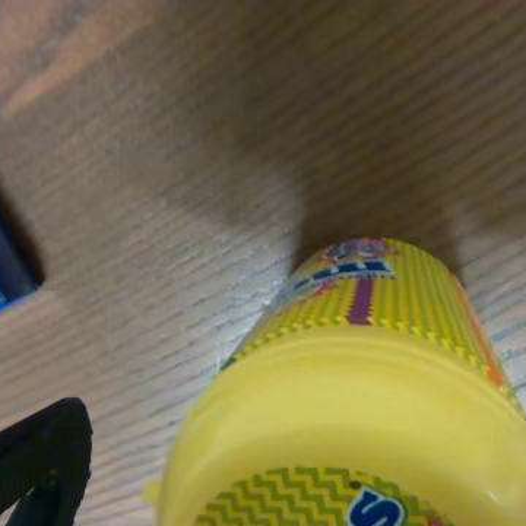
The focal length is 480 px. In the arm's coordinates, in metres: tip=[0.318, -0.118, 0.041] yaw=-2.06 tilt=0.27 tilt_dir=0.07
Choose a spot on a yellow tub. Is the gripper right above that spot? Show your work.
Yellow tub: pixel (355, 428)
Spot straight below the gripper: (337, 339)
Error right in the image ~ 0.011 m
Error up in the image ~ 0.024 m (measured in the arm's xy plane; from this camera angle, the point appears below the landing spot)
Image right, in the arm's axes = (cos(yaw), sin(yaw)) = (cos(-2.06), sin(-2.06)) = (-0.470, -0.883)
Image up, in the arm's axes = (-sin(yaw), cos(yaw)) = (0.883, -0.470)
Move = error right * image right + error up * image up = 0.011 * (-0.470, -0.883) + 0.024 * (0.883, -0.470) = (0.016, -0.021) m
New position = tip + move = (0.318, -0.118) + (0.016, -0.021) = (0.334, -0.139) m
Distance to move = sqrt(0.016**2 + (-0.021)**2) = 0.026 m
Lined up (within 0.02 m)? 0.026 >= 0.02, so no
